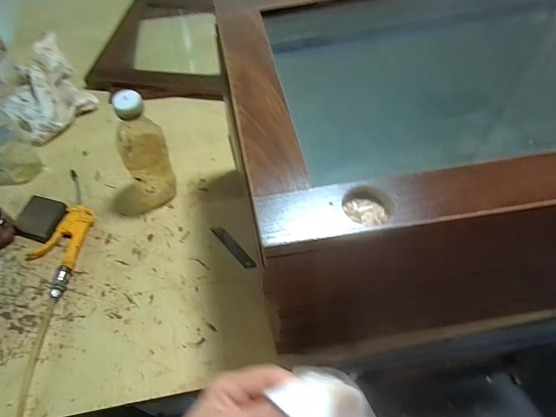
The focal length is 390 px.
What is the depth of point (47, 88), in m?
0.777
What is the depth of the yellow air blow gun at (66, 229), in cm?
65.8
